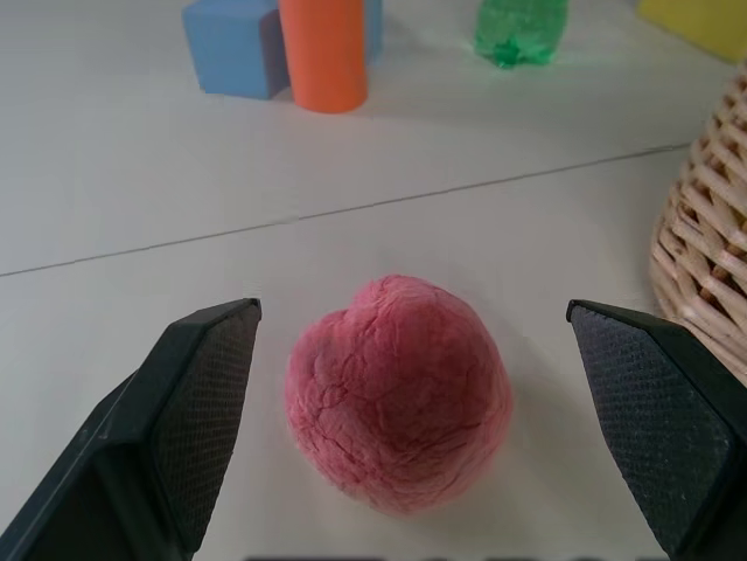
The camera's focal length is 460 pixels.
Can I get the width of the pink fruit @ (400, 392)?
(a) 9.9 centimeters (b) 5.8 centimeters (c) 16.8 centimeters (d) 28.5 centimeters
(b) 5.8 centimeters
